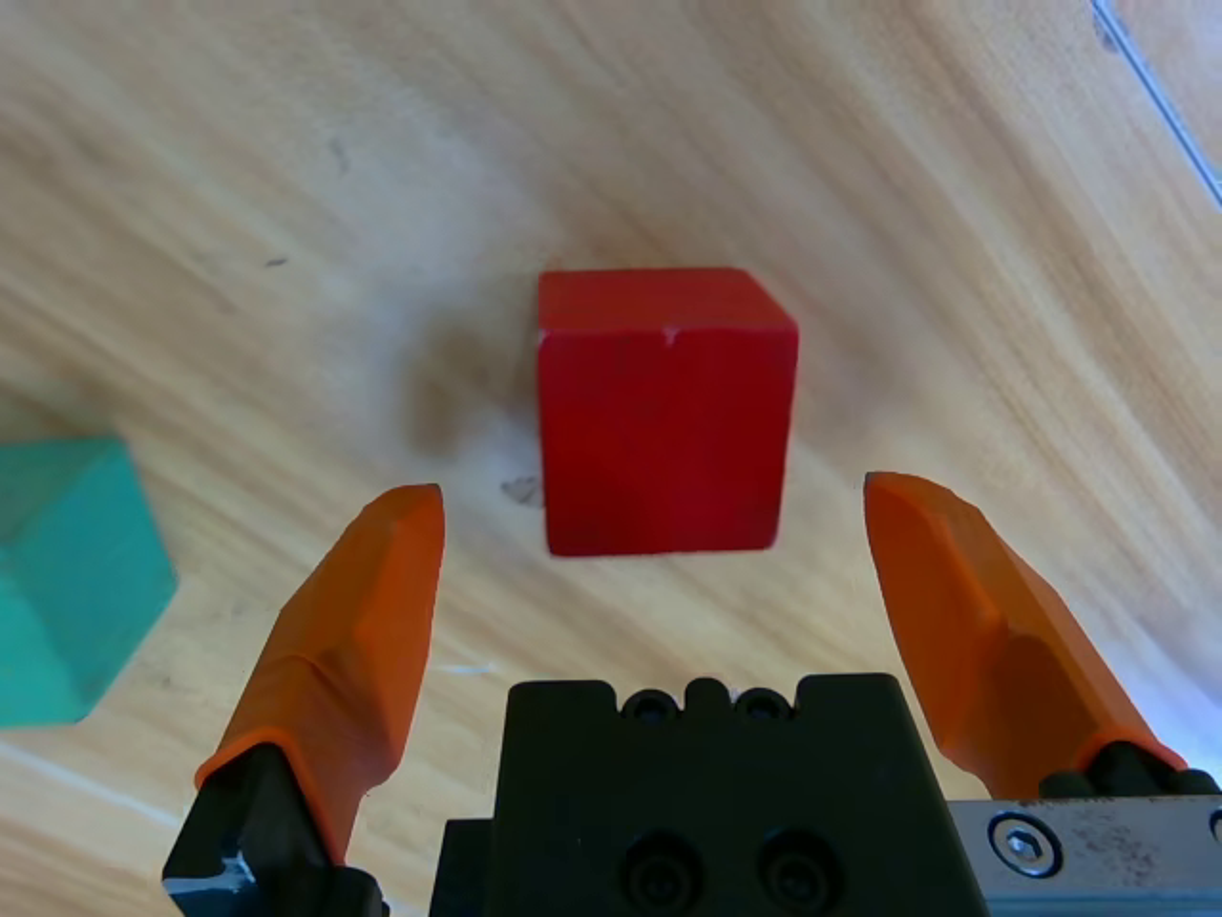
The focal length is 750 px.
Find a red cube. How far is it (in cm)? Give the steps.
Position in the image: (663, 407)
Endpoints: (538, 415), (792, 406)
Span in pixels = √((792 − 538)² + (415 − 406)²) = 254 px
Real span ≈ 3.9 cm
Distance = focal length × real span / span in pixels = 750 × 3.9 / 254 = 11.5 cm
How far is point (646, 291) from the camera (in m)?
0.131
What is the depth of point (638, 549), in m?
0.127
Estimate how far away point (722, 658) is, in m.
0.193
